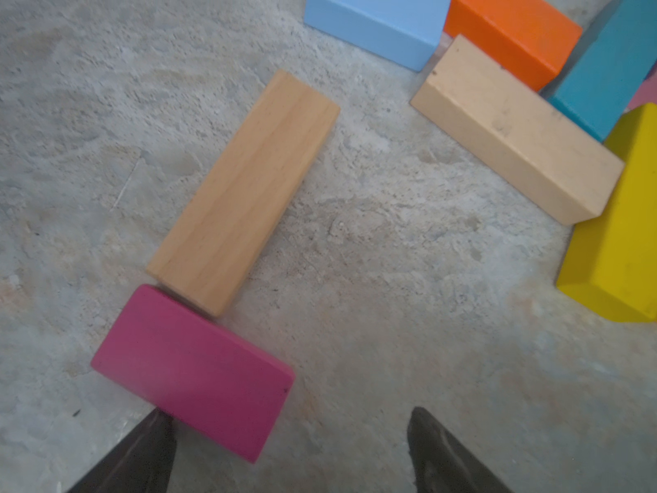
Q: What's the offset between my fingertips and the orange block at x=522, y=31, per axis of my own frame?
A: Travel 10.7 cm to the right, 11.9 cm up and 9.6 cm forward.
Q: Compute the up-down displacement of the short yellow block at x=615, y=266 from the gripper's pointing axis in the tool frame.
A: Roughly 3.8 cm up.
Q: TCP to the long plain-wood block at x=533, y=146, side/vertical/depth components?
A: Shift 10.3 cm to the right, 7.6 cm up and 6.3 cm forward.
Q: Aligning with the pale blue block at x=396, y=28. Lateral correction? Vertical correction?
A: Move 4.6 cm to the right and 11.9 cm up.
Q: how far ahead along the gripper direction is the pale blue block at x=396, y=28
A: The pale blue block at x=396, y=28: 8.8 cm.
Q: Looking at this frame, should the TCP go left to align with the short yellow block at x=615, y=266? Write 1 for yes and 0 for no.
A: 0
